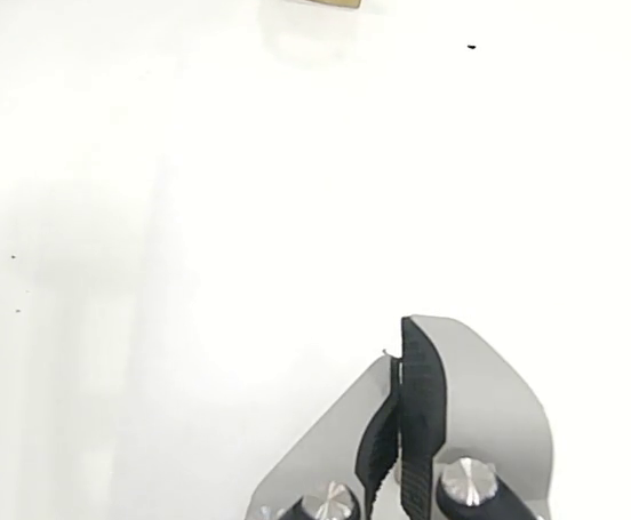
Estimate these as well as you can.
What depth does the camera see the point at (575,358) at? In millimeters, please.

195 millimeters

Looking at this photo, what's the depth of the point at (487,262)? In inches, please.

8.3 inches

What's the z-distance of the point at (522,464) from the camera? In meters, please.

0.086 meters

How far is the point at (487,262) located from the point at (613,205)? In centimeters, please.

7.2 centimeters

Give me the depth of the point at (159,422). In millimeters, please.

169 millimeters

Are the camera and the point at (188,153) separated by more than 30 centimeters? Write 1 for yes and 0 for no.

0

